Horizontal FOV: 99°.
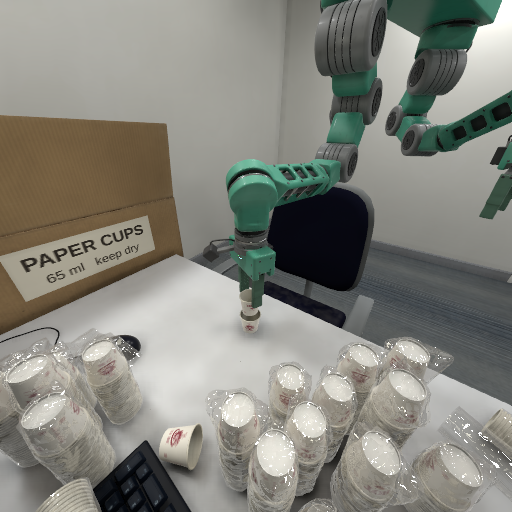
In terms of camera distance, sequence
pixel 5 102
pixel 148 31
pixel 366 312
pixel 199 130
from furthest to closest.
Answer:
pixel 199 130 → pixel 148 31 → pixel 5 102 → pixel 366 312

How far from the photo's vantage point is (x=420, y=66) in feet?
2.311

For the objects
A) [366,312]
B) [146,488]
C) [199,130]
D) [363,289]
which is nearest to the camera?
[146,488]

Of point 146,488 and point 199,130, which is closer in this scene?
point 146,488

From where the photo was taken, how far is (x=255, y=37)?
200.0cm

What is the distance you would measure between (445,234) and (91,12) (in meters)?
3.095

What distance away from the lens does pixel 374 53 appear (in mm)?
459

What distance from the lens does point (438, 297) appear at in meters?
1.845

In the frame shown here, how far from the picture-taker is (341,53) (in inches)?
18.10

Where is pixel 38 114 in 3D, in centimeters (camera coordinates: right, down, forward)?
(-104.3, -67.9, 105.5)

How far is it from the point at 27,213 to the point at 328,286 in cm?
99.6

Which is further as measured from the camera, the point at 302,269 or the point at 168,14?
the point at 168,14

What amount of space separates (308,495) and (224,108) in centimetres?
234.7

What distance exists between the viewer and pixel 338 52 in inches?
18.15

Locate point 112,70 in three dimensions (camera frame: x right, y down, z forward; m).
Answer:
(-0.805, -1.041, 1.234)

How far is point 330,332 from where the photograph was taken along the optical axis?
542 mm

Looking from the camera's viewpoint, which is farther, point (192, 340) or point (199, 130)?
point (199, 130)

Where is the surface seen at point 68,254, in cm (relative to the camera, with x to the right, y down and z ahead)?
(-50.9, -0.4, 59.7)

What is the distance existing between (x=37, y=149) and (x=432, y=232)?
289.0 centimetres

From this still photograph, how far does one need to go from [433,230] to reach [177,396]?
272.8 centimetres

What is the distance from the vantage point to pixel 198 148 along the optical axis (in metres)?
1.849

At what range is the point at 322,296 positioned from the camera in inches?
72.01

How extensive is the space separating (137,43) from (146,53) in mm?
59
